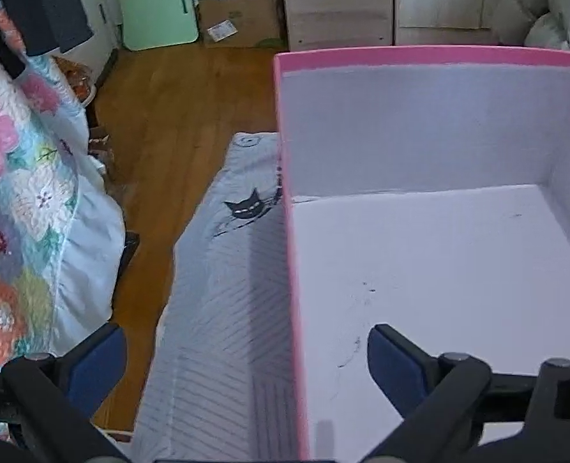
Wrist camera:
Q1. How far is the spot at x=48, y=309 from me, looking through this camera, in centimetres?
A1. The spot at x=48, y=309 sits about 86.1 cm away.

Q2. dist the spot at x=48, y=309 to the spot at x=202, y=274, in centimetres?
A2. Approximately 72.0 cm.

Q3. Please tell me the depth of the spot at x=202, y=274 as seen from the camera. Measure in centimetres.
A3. I'd say 28.9 cm.

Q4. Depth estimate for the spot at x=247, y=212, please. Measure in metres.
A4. 0.315 m, roughly.

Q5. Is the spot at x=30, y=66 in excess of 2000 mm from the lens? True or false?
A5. false

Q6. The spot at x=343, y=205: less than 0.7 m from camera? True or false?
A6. true

